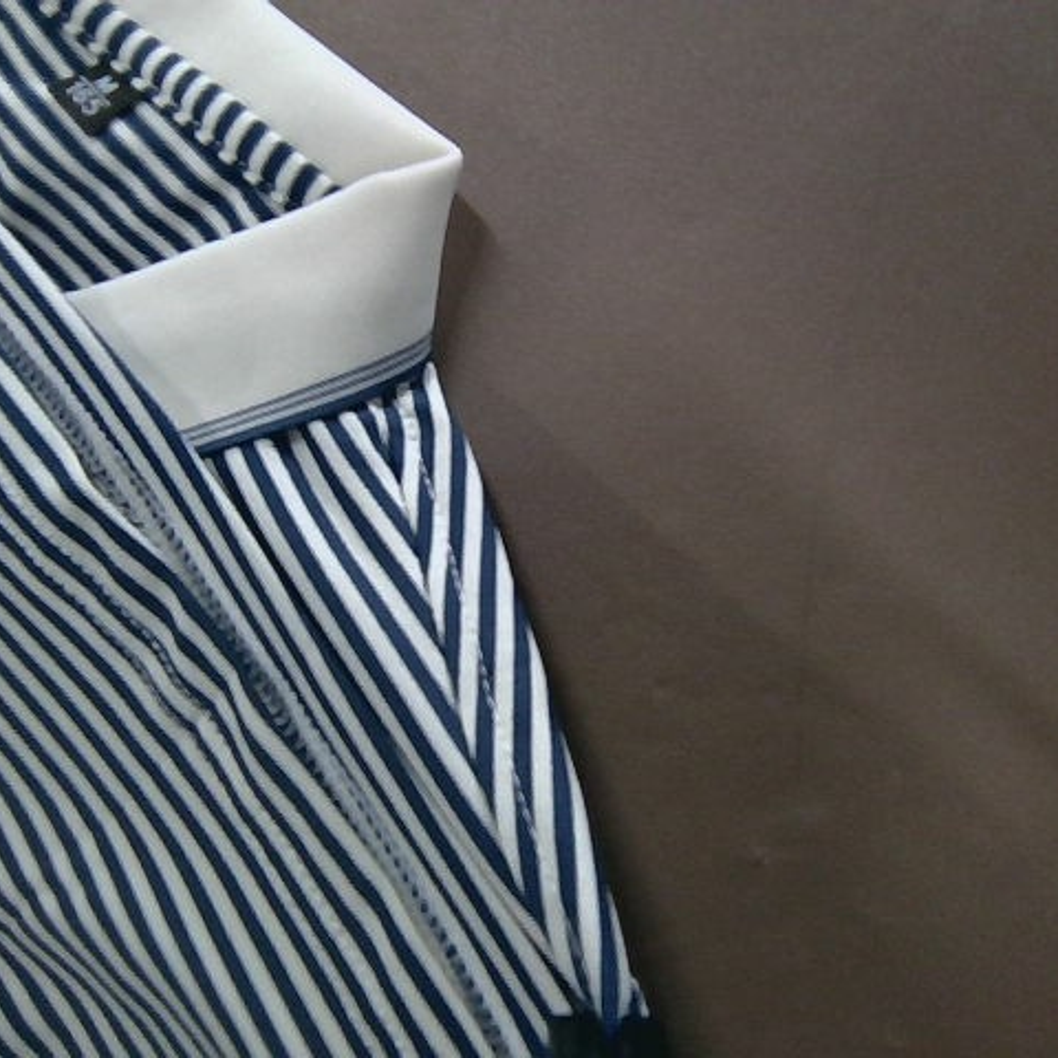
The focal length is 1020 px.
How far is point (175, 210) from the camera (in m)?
0.21
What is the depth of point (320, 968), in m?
0.18
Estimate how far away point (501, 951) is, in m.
0.18
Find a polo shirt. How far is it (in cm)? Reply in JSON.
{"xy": [192, 765], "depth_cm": 19.4}
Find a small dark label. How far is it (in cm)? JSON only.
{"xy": [100, 93], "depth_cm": 21.3}
